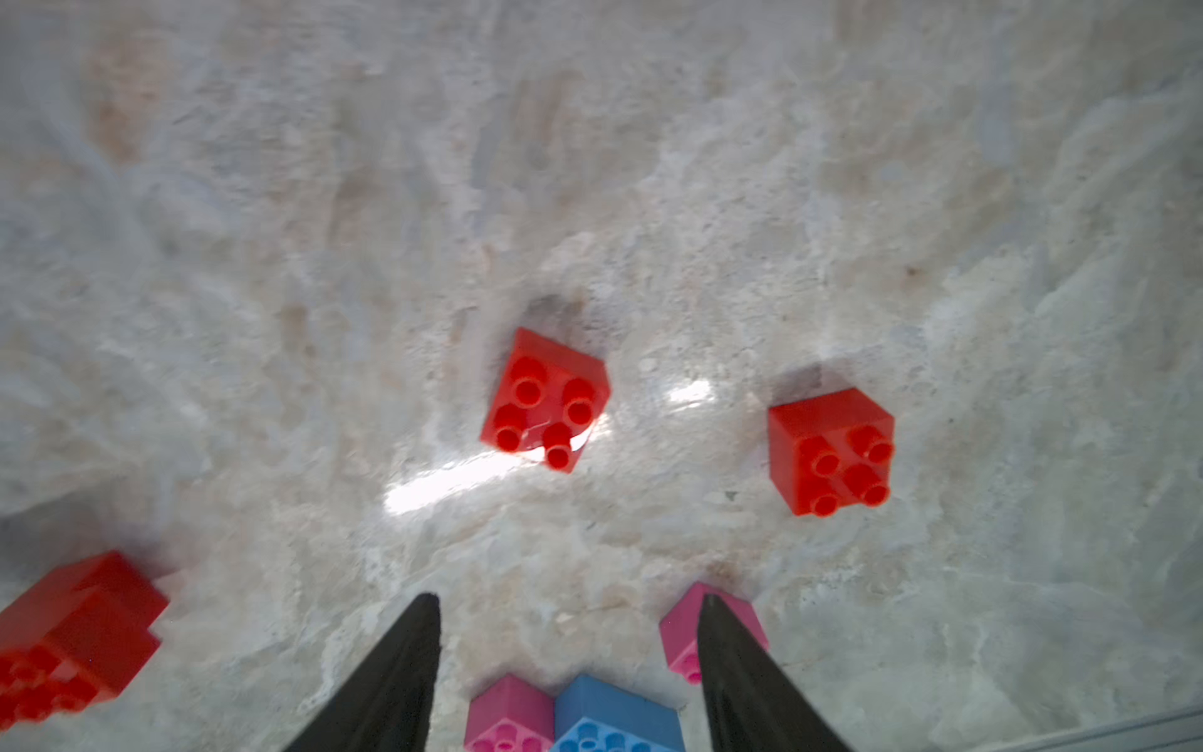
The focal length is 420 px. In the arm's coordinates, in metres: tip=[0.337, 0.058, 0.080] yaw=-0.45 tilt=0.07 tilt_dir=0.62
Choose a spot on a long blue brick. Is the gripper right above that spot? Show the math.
Long blue brick: at (608, 719)
Going straight down, the gripper lands at: (573, 461)
Error right in the picture ≈ 0.017 m
Error up in the picture ≈ -0.139 m
Picture right, in the arm's axes = (cos(yaw), sin(yaw)) = (cos(-0.45), sin(-0.45)) = (0.900, -0.435)
Picture up, in the arm's axes = (-sin(yaw), cos(yaw)) = (0.435, 0.900)
Move = error right × picture right + error up × picture up = 0.017 × (0.900, -0.435) + (-0.139) × (0.435, 0.900) = (-0.045, -0.132) m
Target = tip + move = (0.337, 0.058) + (-0.045, -0.132) = (0.292, -0.074) m
Distance to move = √((-0.045)² + (-0.132)²) = 0.139 m
Lined up (within 0.02 m)? 0.139 ≥ 0.02, so no
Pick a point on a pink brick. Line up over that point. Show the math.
Pink brick: at (511, 714)
Going straight down, the gripper lands at: (573, 461)
Error right in the picture ≈ -0.028 m
Error up in the picture ≈ -0.130 m
Picture right, in the arm's axes = (cos(yaw), sin(yaw)) = (cos(-0.45), sin(-0.45)) = (0.900, -0.435)
Picture up, in the arm's axes = (-sin(yaw), cos(yaw)) = (0.435, 0.900)
Move = error right × picture right + error up × picture up = -0.028 × (0.900, -0.435) + (-0.130) × (0.435, 0.900) = (-0.082, -0.105) m
Target = tip + move = (0.337, 0.058) + (-0.082, -0.105) = (0.255, -0.047) m
Distance to move = √((-0.082)² + (-0.105)²) = 0.133 m
Lined up before moving (within 0.02 m)? 0.133 ≥ 0.02, so no
